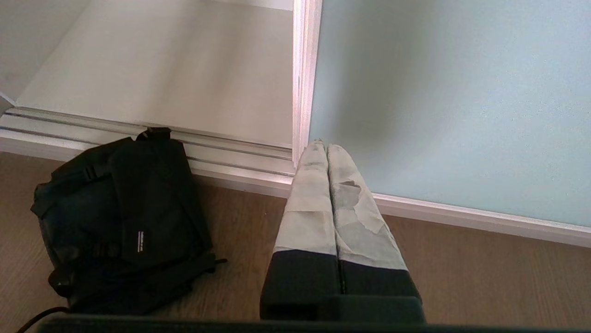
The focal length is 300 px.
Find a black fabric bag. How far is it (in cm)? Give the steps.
Location: (125, 217)
Opposite edges: (49, 256), (200, 201)
Size in the image = sqrt((200 - 49)^2 + (256 - 201)^2) = 161 px
Actual size: about 30.5 cm
Depth = focal length * actual size / size in the image = 300 * 30.5 / 161 = 56.8 cm
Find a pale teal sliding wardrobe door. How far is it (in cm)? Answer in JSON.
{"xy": [452, 101], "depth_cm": 37.4}
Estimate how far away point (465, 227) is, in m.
0.670
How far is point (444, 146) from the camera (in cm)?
44.8
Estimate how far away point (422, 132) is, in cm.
42.7
